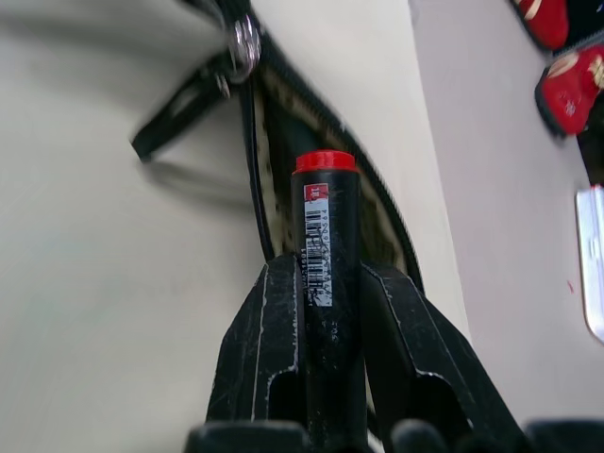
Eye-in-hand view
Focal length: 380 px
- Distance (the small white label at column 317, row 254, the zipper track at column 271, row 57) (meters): 0.073
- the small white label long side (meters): 0.030
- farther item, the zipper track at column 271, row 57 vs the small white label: zipper track
